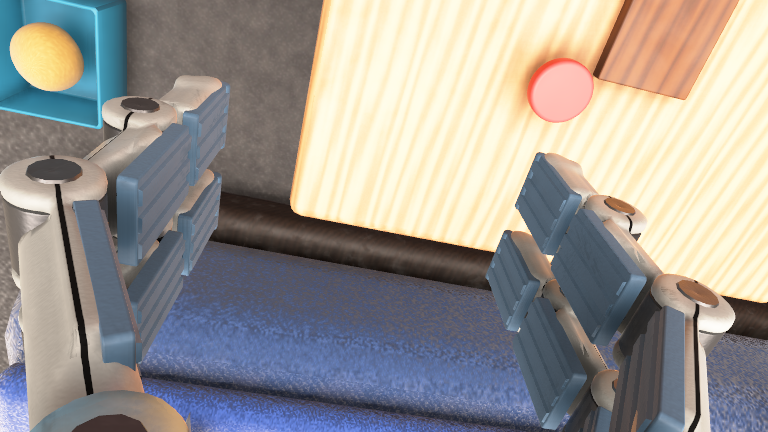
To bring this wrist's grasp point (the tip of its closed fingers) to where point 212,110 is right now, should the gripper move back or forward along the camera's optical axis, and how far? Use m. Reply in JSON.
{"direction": "back", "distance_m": 0.021}

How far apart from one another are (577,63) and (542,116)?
0.171 feet

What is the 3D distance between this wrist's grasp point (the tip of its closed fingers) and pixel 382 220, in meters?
0.407

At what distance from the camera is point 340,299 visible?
1038mm

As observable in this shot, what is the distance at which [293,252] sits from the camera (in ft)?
4.006

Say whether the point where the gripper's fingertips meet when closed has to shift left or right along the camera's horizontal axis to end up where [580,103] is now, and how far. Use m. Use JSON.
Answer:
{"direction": "right", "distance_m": 0.178}

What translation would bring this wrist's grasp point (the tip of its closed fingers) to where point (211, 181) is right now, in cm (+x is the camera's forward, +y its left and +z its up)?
(0.1, 4.6, 0.8)

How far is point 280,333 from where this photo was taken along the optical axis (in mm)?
940

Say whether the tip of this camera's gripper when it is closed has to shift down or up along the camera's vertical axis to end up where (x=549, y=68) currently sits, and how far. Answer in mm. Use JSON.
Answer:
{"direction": "up", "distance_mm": 125}

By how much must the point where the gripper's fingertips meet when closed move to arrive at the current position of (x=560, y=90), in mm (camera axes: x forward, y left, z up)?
(304, -158, 108)

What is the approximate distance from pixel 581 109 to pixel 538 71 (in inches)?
2.07

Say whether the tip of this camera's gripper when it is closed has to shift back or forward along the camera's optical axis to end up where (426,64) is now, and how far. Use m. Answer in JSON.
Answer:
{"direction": "forward", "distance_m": 0.325}

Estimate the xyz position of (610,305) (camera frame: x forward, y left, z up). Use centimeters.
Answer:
(10.6, -4.6, -1.8)

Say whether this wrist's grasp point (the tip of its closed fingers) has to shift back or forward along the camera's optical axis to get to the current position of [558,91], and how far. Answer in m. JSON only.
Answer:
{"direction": "forward", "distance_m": 0.304}

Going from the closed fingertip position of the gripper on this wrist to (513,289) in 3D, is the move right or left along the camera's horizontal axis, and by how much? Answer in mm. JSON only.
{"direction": "right", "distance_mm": 42}

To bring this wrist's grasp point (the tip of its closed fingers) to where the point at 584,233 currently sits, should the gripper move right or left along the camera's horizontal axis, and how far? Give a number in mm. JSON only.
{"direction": "right", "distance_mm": 50}

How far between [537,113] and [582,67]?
52 millimetres

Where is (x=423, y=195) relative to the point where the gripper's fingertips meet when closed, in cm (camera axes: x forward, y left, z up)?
(39.3, -4.5, 2.0)

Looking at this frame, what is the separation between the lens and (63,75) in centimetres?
103.4

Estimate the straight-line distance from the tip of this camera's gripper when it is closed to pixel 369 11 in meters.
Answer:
0.349
